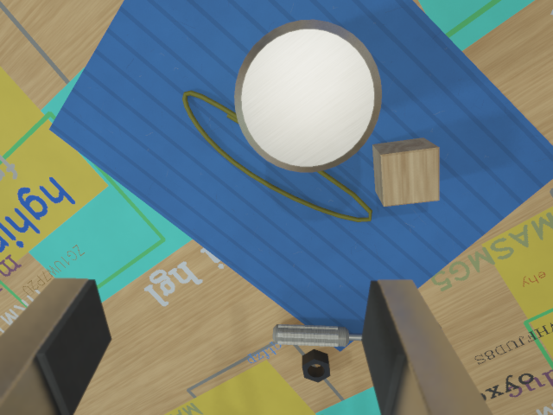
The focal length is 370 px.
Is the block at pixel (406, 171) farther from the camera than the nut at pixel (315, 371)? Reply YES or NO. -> NO
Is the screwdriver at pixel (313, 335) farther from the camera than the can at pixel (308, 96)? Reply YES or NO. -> YES
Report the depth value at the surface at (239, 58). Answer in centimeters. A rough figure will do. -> 27 cm
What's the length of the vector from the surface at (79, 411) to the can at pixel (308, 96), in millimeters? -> 453 mm
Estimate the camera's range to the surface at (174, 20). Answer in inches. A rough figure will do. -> 10 in
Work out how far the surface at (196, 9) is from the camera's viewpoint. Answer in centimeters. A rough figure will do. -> 26 cm
